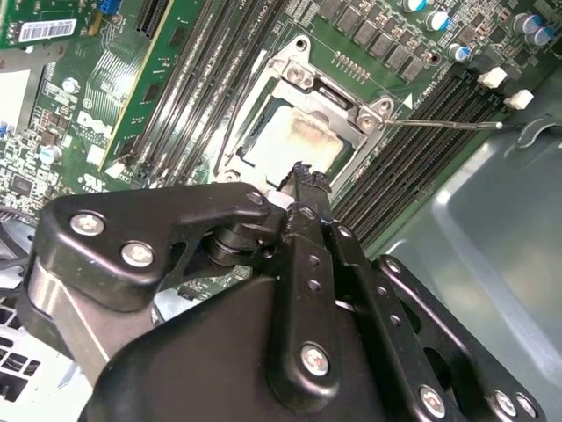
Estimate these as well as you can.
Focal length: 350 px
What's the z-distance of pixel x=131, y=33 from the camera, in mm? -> About 172 mm.
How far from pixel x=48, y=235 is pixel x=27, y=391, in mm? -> Roughly 221 mm in a straight line.
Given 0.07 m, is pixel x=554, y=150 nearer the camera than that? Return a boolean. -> false
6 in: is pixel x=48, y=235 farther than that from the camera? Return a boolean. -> false
